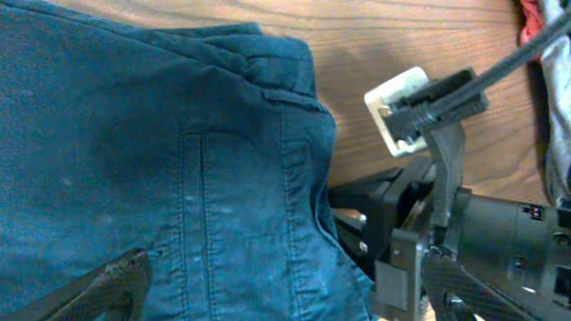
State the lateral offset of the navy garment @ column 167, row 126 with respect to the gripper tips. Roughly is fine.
About 0.09 meters left, I think.
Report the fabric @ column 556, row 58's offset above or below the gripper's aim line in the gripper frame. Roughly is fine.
Move 0.03 meters up.
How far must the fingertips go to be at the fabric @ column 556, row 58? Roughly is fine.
I estimate 0.42 meters.
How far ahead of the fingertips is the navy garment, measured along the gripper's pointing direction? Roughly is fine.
0.13 meters ahead.
